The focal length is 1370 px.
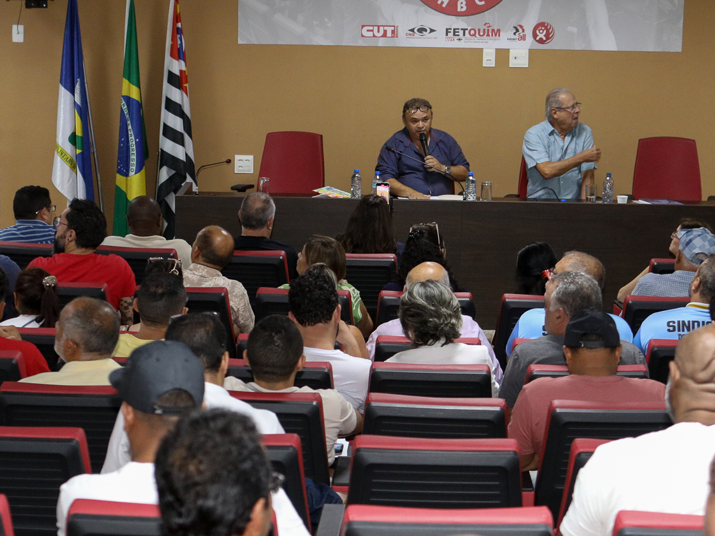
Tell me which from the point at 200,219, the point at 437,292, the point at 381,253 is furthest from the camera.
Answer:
the point at 200,219

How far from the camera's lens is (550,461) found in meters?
3.72

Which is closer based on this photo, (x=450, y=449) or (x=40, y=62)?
(x=450, y=449)

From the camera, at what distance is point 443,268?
5609mm

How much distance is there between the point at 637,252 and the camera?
29.2 feet

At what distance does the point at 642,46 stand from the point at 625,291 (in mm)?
3842

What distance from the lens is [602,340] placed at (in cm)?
422

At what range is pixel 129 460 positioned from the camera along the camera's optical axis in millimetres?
3504

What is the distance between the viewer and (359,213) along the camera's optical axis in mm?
7606

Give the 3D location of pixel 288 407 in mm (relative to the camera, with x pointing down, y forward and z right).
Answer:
(398, 3891, -195)

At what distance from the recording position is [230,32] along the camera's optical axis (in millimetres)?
10346

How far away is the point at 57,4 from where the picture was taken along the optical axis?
10.4 m

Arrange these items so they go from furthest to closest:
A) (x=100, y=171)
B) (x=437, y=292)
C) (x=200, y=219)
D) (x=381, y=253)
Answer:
(x=100, y=171)
(x=200, y=219)
(x=381, y=253)
(x=437, y=292)

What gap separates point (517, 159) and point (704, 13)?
175cm

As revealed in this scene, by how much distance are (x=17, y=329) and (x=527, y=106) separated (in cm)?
577

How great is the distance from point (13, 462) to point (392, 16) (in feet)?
23.8

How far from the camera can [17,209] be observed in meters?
7.70

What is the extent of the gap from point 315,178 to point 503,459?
689 centimetres

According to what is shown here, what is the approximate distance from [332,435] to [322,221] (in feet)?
15.7

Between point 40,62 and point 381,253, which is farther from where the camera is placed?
point 40,62

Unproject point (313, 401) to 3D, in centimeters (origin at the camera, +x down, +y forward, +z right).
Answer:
(38, 389, -13)

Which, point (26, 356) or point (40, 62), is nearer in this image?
point (26, 356)

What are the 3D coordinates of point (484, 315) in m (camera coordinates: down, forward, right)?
(0.32, 9.16, 0.86)
